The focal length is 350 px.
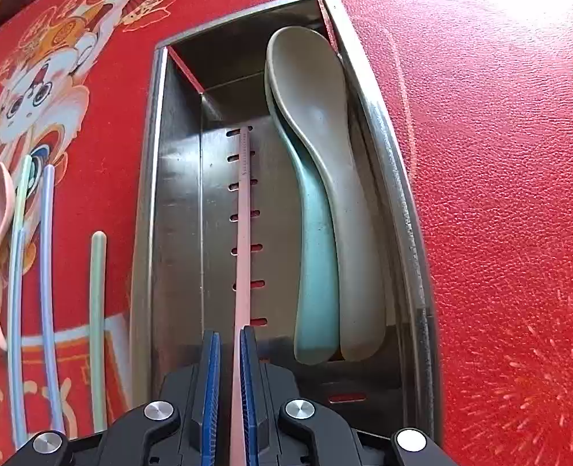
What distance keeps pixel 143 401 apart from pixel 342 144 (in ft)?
0.390

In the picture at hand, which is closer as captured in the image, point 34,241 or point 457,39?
point 457,39

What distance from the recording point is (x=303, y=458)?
0.217ft

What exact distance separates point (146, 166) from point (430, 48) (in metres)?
0.160

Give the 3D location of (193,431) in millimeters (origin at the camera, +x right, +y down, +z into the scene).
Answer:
(-20, 45, 69)

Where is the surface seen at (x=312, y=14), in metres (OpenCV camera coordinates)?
(0.017, -0.106, 0.151)

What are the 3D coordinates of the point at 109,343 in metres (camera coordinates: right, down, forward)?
(-0.087, 0.055, 0.155)

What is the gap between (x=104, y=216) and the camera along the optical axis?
182 mm

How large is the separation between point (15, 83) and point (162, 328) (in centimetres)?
38.8

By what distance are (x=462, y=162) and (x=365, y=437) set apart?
12.0cm

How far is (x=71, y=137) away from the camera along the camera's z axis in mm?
219

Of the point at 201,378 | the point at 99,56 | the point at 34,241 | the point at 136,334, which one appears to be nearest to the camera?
the point at 201,378

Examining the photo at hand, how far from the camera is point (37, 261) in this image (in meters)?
0.188

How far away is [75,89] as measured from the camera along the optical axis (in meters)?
0.240

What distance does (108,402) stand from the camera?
0.144 meters

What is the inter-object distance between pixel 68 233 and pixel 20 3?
822mm

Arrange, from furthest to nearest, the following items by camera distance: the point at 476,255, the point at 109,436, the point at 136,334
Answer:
the point at 476,255 > the point at 136,334 > the point at 109,436

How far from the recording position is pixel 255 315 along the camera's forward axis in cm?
14.1

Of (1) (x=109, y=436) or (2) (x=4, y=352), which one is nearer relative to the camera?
(1) (x=109, y=436)

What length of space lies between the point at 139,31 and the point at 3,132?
17.9 centimetres

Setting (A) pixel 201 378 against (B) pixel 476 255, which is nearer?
(A) pixel 201 378

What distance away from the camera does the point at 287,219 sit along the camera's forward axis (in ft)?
0.497

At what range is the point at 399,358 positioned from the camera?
11.7 centimetres
